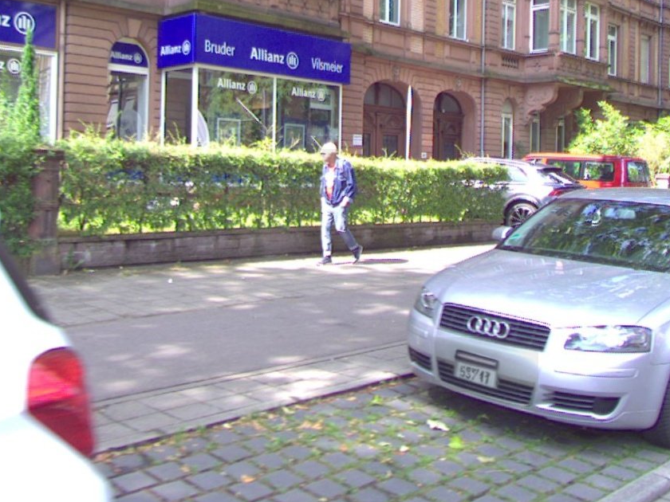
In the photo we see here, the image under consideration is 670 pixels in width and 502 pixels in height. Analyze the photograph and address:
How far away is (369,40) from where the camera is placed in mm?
22738

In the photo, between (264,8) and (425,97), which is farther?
(425,97)

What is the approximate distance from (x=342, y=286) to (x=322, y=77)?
34.1 ft

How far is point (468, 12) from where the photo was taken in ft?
86.6

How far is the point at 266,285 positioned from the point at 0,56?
9.45 meters

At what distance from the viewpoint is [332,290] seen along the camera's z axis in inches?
365

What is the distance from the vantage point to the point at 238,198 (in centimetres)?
1156

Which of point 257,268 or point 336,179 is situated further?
point 336,179

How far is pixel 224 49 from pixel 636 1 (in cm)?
2515

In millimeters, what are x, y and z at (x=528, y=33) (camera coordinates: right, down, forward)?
(6929, -7514, 28465)

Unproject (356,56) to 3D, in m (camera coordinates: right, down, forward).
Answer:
(0.62, -5.23, 21.98)

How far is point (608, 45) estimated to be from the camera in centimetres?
3048

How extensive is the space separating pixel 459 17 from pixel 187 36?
515 inches

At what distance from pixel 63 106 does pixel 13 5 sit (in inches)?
84.5

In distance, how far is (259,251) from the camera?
39.4ft

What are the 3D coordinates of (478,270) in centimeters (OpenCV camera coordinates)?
(92, 12, 519)

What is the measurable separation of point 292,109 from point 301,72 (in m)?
1.98

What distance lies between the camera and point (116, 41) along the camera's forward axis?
16708 millimetres

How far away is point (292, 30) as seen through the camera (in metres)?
18.1

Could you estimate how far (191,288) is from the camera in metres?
9.01

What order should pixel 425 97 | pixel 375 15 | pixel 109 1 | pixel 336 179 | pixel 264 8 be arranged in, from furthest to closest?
pixel 425 97
pixel 375 15
pixel 264 8
pixel 109 1
pixel 336 179

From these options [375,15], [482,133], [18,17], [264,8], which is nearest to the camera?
[18,17]

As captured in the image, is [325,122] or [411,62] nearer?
[325,122]
